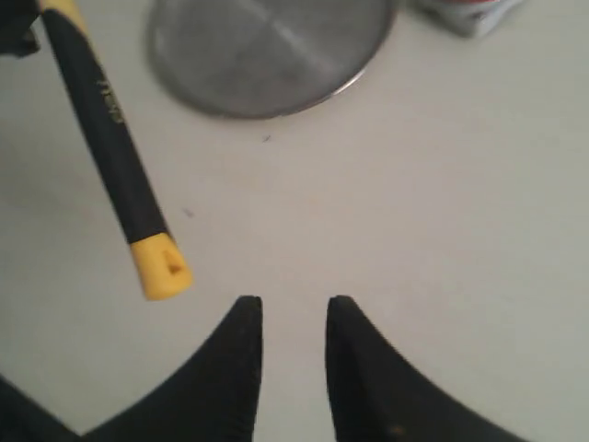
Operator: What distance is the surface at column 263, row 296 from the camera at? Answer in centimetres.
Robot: It's about 38.4 cm away.
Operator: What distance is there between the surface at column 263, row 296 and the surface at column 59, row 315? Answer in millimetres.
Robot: About 200 mm.
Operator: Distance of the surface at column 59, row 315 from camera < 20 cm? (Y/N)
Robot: N
